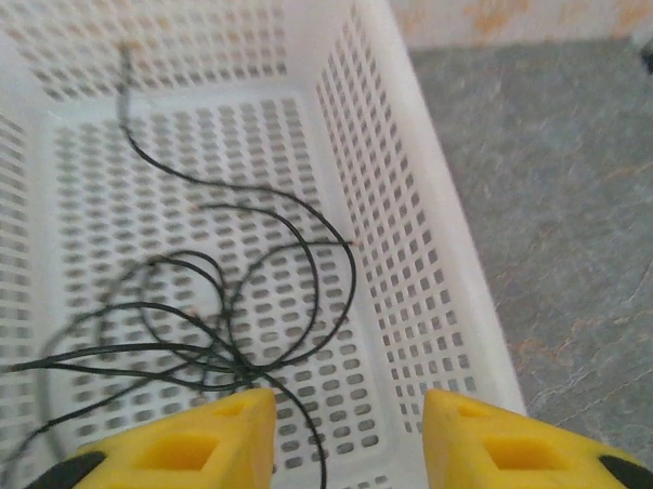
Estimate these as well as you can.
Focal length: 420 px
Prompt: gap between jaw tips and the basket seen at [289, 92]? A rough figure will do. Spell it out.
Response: Two hundred eighty-one millimetres.

